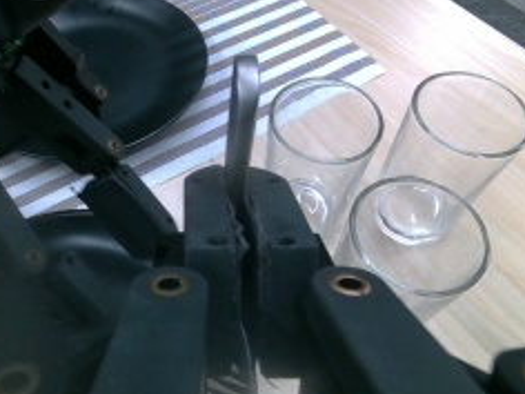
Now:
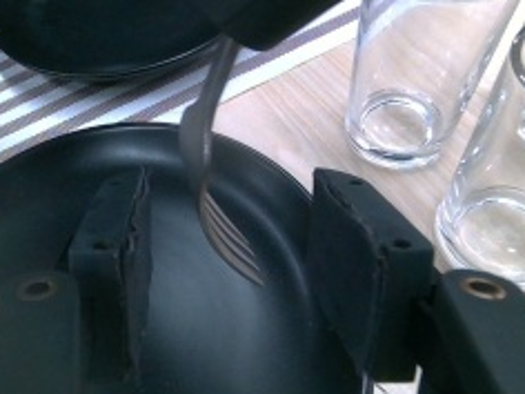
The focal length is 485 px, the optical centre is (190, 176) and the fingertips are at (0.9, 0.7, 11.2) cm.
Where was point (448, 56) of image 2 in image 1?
[343, 155]
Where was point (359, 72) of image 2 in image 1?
[274, 161]
